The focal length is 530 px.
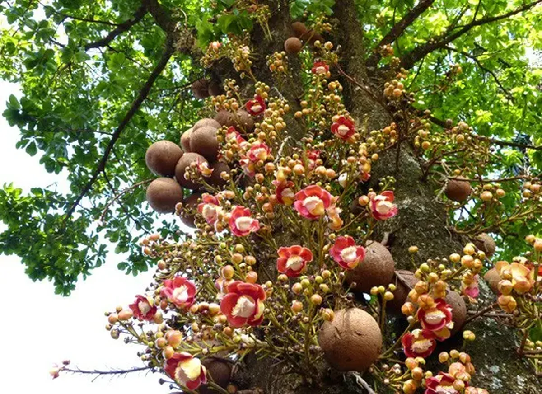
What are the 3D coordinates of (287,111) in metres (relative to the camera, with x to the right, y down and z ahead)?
(0.08, -0.42, 2.64)

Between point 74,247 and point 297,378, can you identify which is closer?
point 297,378

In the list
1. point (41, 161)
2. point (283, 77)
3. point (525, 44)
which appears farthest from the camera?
point (525, 44)

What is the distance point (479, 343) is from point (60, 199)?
169 inches

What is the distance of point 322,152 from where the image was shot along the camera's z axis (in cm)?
240

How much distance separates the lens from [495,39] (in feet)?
17.9

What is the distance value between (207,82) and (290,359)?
265cm

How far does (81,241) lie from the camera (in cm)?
499

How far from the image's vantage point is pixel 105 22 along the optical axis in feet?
15.0

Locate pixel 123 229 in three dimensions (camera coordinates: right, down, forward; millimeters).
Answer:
(-1453, 324, 5242)

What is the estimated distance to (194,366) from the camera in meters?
1.45

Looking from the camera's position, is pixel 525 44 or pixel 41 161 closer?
pixel 41 161

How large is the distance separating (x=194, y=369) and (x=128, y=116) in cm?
325

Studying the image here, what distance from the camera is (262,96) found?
8.43 ft

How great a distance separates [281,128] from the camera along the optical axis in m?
2.32

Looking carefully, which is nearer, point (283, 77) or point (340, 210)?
point (340, 210)

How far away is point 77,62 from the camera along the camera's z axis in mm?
4262

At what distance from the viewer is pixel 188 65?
6.51m

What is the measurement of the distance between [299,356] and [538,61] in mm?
6082

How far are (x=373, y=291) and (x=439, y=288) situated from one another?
0.23m

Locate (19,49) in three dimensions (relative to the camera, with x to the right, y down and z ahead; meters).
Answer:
(-2.49, -1.46, 5.23)

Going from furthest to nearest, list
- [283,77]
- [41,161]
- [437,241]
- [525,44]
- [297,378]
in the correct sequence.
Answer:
[525,44] > [41,161] > [283,77] > [437,241] > [297,378]

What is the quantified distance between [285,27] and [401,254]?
2004 mm
